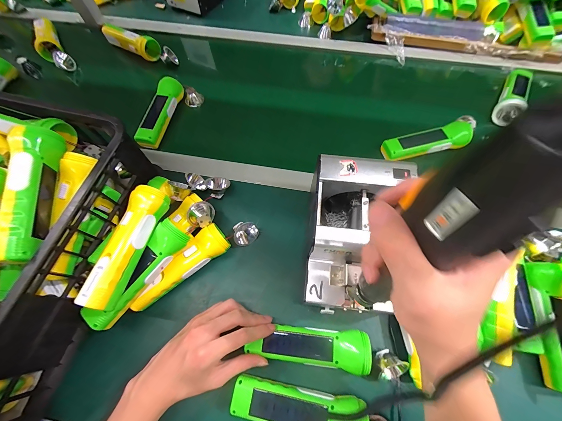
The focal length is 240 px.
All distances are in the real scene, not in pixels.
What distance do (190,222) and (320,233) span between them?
0.225 metres

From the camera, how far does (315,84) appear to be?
75.9 cm

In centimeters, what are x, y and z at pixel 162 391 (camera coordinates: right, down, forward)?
(-14.1, 21.4, 28.1)

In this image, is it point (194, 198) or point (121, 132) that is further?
point (194, 198)

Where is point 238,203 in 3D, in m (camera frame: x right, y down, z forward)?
(-0.079, -0.013, 0.442)

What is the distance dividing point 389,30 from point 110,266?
0.796 m

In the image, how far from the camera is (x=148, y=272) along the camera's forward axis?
32.4 cm

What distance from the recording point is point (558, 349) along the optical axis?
0.312 m

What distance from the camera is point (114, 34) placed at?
608mm

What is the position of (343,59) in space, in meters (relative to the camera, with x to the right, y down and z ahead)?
(0.192, -0.463, 0.728)

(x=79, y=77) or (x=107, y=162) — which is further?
(x=79, y=77)

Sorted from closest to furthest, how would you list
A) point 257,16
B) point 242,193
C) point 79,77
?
point 242,193
point 79,77
point 257,16

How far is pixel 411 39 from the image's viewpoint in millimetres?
614

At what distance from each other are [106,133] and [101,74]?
47.3 cm

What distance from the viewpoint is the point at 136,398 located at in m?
0.282

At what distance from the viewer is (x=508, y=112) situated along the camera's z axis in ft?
1.635

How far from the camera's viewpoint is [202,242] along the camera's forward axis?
0.366 meters

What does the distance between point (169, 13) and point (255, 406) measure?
997mm

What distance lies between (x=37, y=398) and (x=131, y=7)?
1023 millimetres

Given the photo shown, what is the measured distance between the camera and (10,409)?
1.012ft

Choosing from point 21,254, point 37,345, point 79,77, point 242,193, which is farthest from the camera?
point 79,77

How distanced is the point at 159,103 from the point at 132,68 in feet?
1.305
